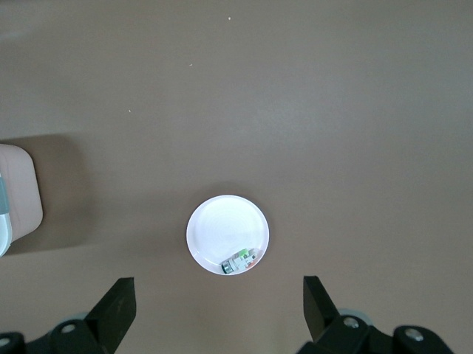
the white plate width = 0.19m
